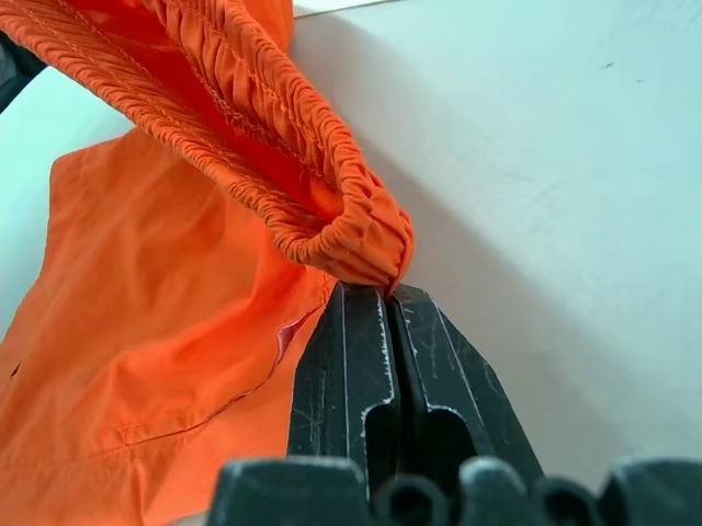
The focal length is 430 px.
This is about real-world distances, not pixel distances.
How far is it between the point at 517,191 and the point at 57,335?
0.232 m

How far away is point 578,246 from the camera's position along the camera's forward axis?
144 millimetres

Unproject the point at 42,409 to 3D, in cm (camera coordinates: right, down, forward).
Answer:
(-14.5, 7.2, 20.5)

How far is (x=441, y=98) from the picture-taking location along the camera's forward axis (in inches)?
8.56

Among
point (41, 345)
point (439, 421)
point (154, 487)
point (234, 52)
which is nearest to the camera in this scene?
point (439, 421)

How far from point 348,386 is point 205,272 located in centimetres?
16.1

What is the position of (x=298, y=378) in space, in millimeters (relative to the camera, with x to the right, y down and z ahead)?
(-7, 18, 64)

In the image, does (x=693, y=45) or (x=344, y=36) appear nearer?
(x=693, y=45)

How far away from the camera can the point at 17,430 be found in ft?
0.682

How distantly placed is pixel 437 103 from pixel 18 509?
0.263 metres

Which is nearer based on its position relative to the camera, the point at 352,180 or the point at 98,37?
the point at 352,180

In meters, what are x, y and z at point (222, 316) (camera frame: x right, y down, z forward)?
(-0.051, 0.023, 0.180)

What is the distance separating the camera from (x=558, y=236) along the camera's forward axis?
14.9 centimetres

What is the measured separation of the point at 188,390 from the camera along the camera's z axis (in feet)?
0.568

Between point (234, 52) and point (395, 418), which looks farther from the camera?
point (234, 52)

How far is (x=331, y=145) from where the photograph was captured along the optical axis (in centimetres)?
8.0

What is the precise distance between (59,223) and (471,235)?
0.255m

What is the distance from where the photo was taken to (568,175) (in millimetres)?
162

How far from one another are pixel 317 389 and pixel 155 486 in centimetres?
13.4

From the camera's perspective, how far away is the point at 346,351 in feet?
0.215

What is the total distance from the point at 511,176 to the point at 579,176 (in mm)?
24

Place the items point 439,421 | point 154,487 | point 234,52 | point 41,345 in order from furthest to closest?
point 41,345 > point 154,487 > point 234,52 > point 439,421

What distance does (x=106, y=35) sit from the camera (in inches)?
5.68
